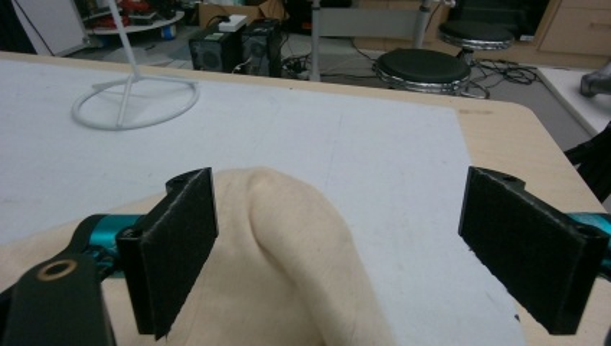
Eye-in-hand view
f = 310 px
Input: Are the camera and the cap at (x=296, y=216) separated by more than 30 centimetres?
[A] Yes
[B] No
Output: B
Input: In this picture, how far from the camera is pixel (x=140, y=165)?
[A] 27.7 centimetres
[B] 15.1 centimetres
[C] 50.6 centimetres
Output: A
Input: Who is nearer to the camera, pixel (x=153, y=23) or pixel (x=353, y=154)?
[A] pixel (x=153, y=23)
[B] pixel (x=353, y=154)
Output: B
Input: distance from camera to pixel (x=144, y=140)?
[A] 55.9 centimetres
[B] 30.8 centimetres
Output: B
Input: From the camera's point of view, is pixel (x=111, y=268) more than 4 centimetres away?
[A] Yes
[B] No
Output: A
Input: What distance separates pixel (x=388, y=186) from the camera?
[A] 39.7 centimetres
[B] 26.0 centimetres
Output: B
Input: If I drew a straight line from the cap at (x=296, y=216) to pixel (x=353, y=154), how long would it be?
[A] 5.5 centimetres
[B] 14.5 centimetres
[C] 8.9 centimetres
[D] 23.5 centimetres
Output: B
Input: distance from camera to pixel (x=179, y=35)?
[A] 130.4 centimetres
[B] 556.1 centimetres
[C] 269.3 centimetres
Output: C
